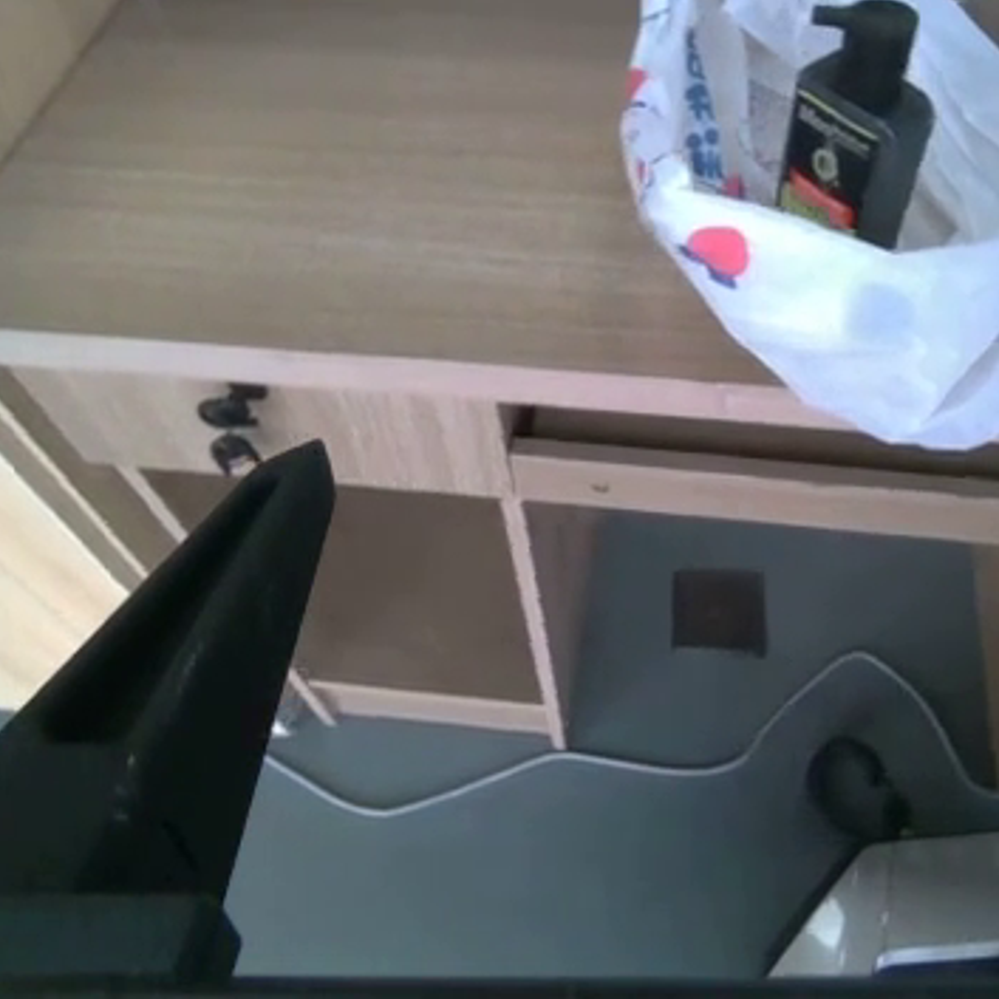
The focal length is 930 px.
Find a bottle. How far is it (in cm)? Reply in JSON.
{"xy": [864, 117], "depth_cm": 42.3}
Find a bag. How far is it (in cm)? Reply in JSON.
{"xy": [907, 335], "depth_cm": 39.2}
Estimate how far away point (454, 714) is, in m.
1.045
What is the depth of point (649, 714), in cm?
109.5
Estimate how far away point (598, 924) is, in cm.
97.3
